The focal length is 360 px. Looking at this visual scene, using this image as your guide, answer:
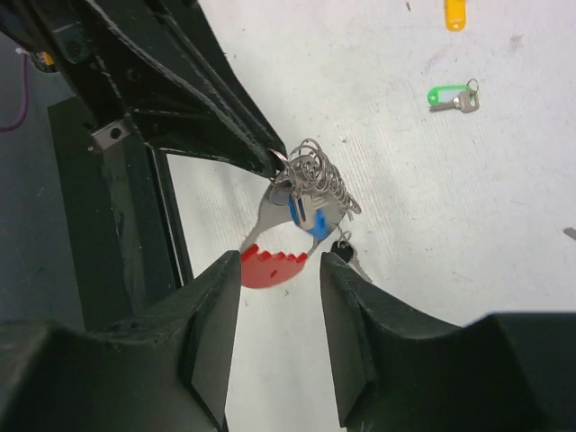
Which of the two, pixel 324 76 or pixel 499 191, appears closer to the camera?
pixel 499 191

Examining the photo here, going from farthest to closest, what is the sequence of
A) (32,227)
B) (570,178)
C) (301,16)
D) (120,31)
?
(32,227) → (301,16) → (570,178) → (120,31)

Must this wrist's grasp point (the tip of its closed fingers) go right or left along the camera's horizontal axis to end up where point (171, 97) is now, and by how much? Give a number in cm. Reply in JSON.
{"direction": "left", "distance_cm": 5.2}

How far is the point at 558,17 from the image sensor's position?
0.394m

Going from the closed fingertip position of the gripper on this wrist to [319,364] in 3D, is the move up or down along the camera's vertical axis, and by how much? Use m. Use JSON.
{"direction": "down", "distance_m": 0.147}

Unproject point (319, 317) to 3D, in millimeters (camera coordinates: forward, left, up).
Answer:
(399, -37, -115)

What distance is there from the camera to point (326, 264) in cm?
12.9

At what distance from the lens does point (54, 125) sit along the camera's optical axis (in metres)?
0.500

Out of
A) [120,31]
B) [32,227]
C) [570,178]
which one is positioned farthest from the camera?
[32,227]

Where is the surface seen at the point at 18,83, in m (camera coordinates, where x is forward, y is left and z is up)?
(0.524, 0.400, 0.197)

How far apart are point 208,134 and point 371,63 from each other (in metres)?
0.326

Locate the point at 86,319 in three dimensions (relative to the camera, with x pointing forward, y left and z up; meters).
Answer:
(0.452, 0.256, -0.134)

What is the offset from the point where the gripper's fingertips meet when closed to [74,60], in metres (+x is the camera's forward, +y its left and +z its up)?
(0.002, 0.089, 0.085)

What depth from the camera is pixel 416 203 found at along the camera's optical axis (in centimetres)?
39.6

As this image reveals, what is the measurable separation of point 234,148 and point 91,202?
1.283 ft

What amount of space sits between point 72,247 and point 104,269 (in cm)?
5.9

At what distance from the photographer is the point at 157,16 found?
14.6 centimetres

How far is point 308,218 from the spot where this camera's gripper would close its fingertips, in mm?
49

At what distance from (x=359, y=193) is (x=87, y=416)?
386mm

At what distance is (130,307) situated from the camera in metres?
0.442

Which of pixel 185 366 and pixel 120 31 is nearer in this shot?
pixel 185 366

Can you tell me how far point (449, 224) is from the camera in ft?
1.269

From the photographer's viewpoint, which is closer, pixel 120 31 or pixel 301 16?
pixel 120 31

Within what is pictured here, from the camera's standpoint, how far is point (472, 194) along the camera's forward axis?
0.387 metres

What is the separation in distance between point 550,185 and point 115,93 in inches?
16.43

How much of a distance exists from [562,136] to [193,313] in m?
0.448

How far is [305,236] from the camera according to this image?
0.414m
